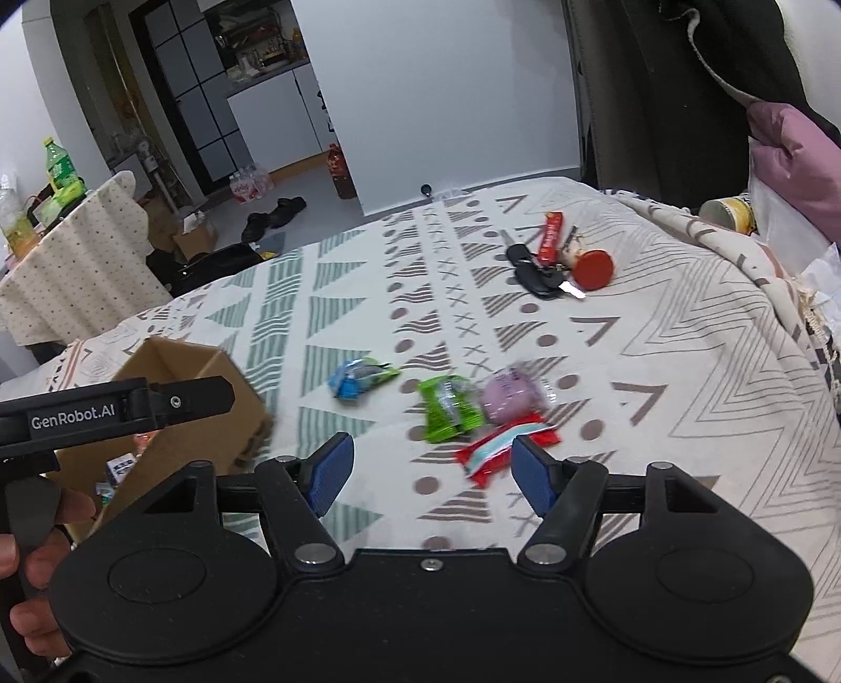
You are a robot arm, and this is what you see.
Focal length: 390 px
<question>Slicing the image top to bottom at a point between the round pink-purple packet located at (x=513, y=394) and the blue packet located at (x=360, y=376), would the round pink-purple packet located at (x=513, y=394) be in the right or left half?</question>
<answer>Right</answer>
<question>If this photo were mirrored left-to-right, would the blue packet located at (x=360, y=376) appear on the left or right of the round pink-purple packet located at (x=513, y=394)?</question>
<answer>Right</answer>
